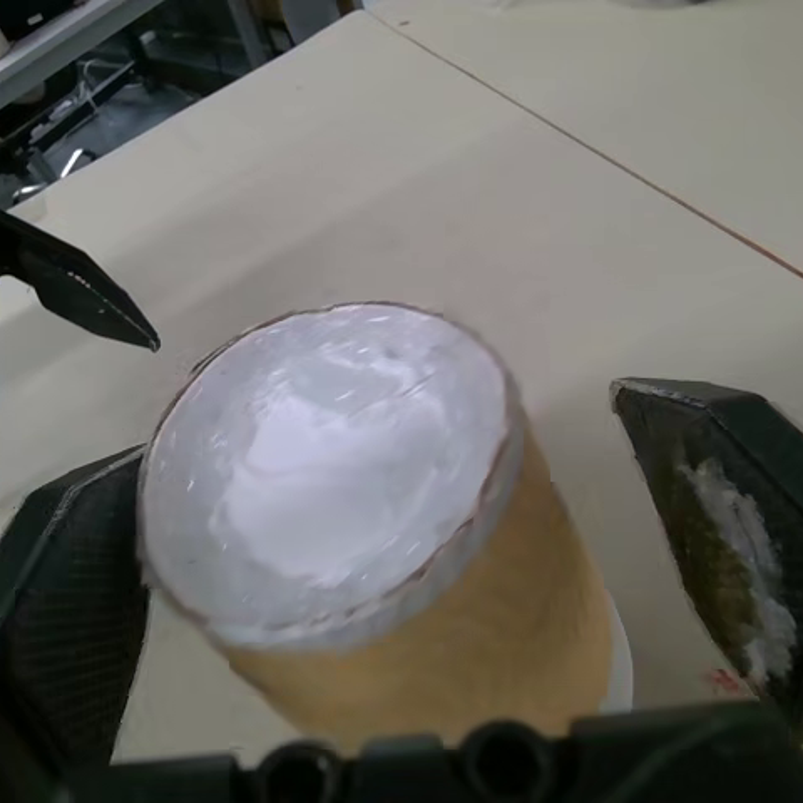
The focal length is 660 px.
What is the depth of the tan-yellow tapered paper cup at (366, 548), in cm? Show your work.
True size: about 4.6 cm
Edges: (198, 623), (547, 469)
Apparent size = sqrt((547 - 198)^2 + (623 - 469)^2) = 381 px
Depth = focal length * true size / apparent size = 660 * 4.6 / 381 = 8.0 cm
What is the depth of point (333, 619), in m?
0.071
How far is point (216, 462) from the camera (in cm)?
8.8
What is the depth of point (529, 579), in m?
0.080
